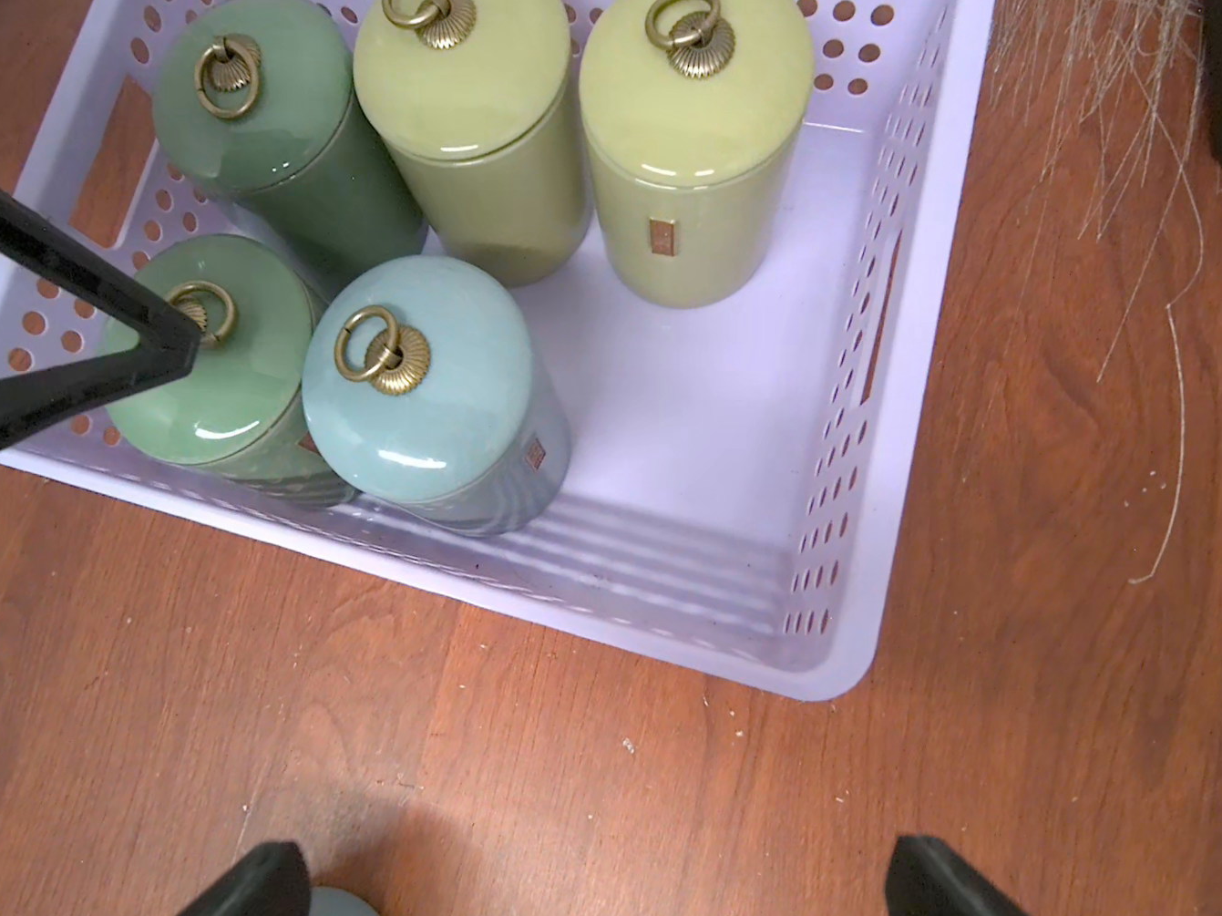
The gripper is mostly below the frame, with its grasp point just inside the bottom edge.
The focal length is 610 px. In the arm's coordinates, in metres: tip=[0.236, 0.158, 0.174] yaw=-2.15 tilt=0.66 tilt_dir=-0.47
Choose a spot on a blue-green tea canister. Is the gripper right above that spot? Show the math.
Blue-green tea canister: at (261, 126)
Going straight down, the gripper lands at: (643, 742)
Error right in the picture: about -0.133 m
Error up in the picture: about 0.205 m
Picture right, in the arm's axes = (cos(yaw), sin(yaw)) = (cos(-2.15), sin(-2.15)) = (-0.547, -0.837)
Picture up, in the arm's axes = (-sin(yaw), cos(yaw)) = (0.837, -0.547)
Move = error right * picture right + error up * picture up = -0.133 * (-0.547, -0.837) + 0.205 * (0.837, -0.547) = (0.244, -0.001) m
Target = tip + move = (0.236, 0.158) + (0.244, -0.001) = (0.480, 0.157) m
Length of the move = sqrt(0.244^2 + (-0.001)^2) = 0.244 m
Lined up (within 0.02 m)? 0.244 >= 0.02, so no
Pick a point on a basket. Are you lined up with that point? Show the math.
Basket: at (712, 548)
Going straight down, the gripper lands at: (643, 742)
Error right in the picture: about 0.030 m
Error up in the picture: about 0.077 m
Picture right, in the arm's axes = (cos(yaw), sin(yaw)) = (cos(-2.15), sin(-2.15)) = (-0.547, -0.837)
Picture up, in the arm's axes = (-sin(yaw), cos(yaw)) = (0.837, -0.547)
Move = error right * picture right + error up * picture up = 0.030 * (-0.547, -0.837) + 0.077 * (0.837, -0.547) = (0.048, -0.067) m
Target = tip + move = (0.236, 0.158) + (0.048, -0.067) = (0.284, 0.091) m
Length of the move = sqrt(0.048^2 + (-0.067)^2) = 0.082 m
Lined up (within 0.02 m)? 0.082 >= 0.02, so no
